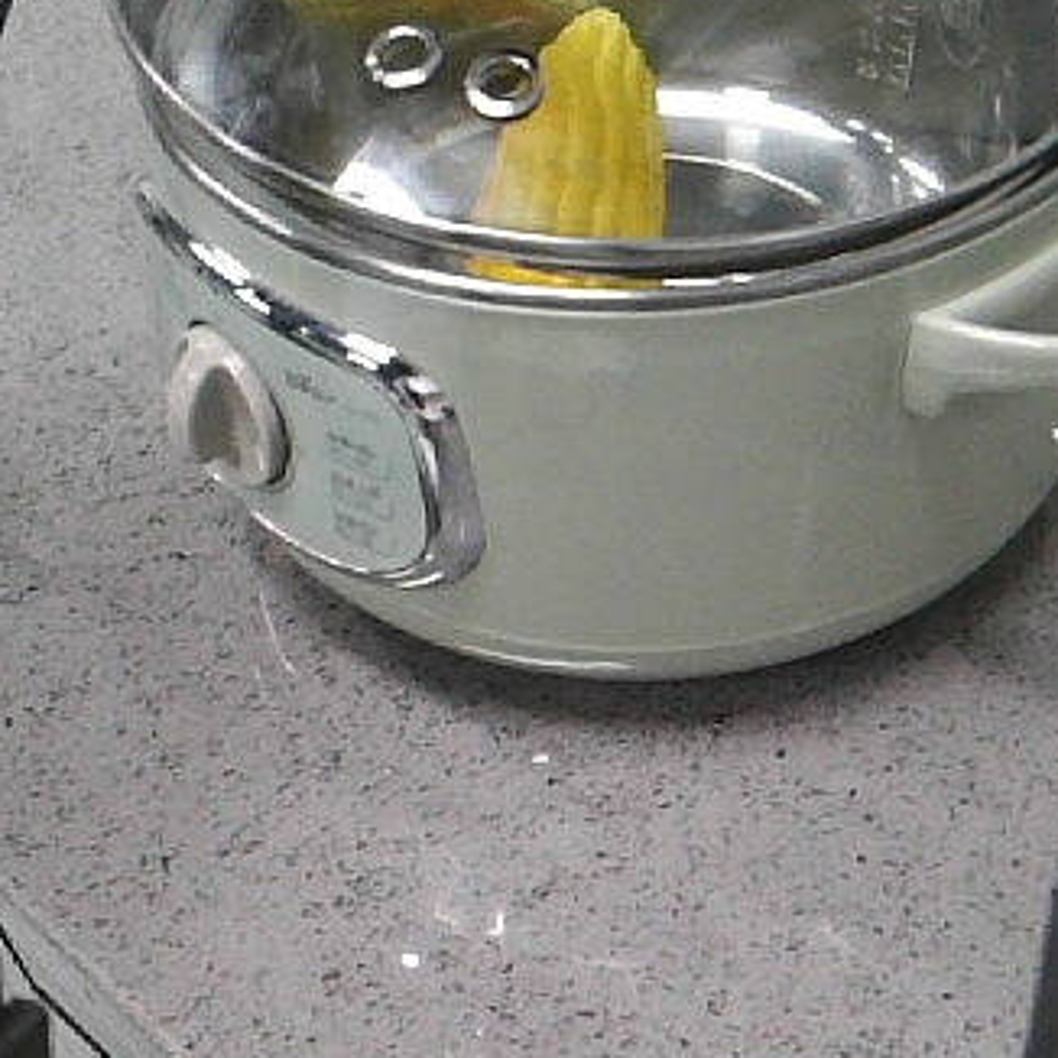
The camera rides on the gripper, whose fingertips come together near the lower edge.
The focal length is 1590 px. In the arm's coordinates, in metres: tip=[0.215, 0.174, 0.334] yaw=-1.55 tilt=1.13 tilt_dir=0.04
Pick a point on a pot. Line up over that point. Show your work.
Pot: at (647, 245)
Where the gripper would land: below the image
Gap right in the image ≈ 0.023 m
Gap up in the image ≈ 0.207 m
Image right, in the arm's axes = (cos(yaw), sin(yaw)) = (cos(-1.55), sin(-1.55)) = (0.021, -1.000)
Image up, in the arm's axes = (-sin(yaw), cos(yaw)) = (1.000, 0.021)
Move = gap right × image right + gap up × image up = 0.023 × (0.021, -1.000) + 0.207 × (1.000, 0.021) = (0.207, -0.019) m
Goal = tip + move = (0.215, 0.174) + (0.207, -0.019) = (0.422, 0.155) m
Distance to move = √(0.207² + (-0.019)²) = 0.208 m
Already lined up (within 0.02 m)? 0.208 ≥ 0.02, so no
